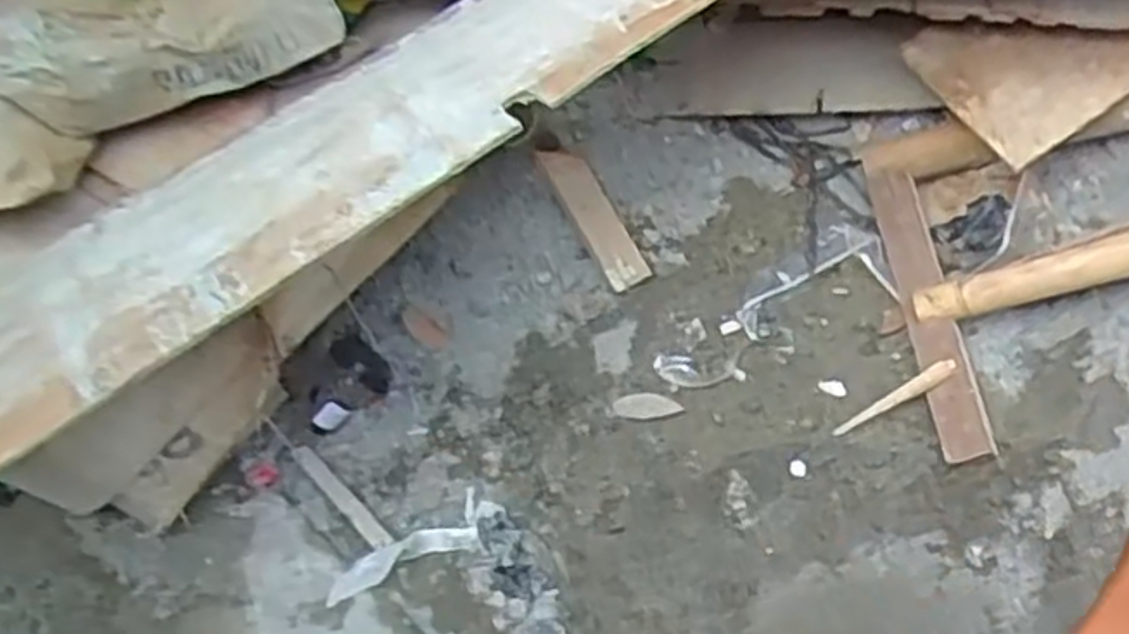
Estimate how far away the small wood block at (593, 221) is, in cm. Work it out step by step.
Edge pixels: (552, 149), (635, 287)
Real size ≈ 22.1 cm
Size in the image = √((635 − 552)² + (287 − 149)²) = 161 px
Focal length ≈ 1050 px
Depth = focal length × real size ÷ size in the image = 1050 × 22.1 ÷ 161 = 144.1 cm
